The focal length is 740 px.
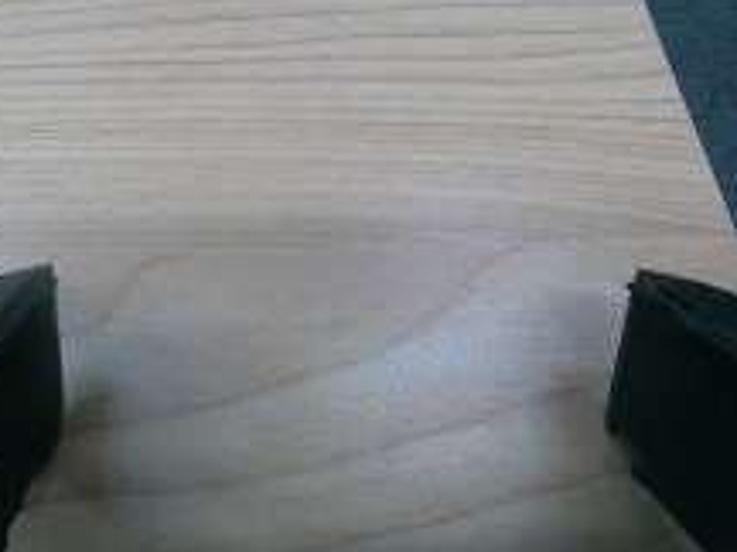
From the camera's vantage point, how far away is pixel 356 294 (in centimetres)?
11.5

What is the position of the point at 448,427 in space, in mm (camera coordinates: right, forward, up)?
(11, 107, -21)

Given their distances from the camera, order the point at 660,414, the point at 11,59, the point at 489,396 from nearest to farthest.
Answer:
the point at 660,414
the point at 489,396
the point at 11,59

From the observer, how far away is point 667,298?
87mm

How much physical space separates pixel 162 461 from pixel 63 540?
0.64 inches

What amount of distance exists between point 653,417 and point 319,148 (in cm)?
6.8

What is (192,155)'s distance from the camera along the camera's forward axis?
0.124 m

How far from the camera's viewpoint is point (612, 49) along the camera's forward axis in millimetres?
147

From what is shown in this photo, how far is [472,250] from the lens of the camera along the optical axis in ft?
0.399

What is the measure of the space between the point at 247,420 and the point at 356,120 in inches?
2.26

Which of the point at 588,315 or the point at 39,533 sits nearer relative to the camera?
the point at 39,533

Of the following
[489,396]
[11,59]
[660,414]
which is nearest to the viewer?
[660,414]

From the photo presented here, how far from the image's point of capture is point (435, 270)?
11.9cm

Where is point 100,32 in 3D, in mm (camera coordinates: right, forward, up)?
(-51, 135, 46)

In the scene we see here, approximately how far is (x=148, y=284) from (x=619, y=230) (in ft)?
0.249

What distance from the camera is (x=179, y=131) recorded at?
0.126m

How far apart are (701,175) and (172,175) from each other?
0.293 feet

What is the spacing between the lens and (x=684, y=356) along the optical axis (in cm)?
8.3

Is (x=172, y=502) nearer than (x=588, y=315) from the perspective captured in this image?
Yes

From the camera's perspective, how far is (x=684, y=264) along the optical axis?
12.5 cm

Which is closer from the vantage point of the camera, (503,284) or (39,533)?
(39,533)

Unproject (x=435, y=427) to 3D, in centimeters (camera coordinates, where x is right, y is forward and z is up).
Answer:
(0.9, 10.6, -2.1)

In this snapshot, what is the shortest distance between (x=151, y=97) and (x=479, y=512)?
0.087 metres
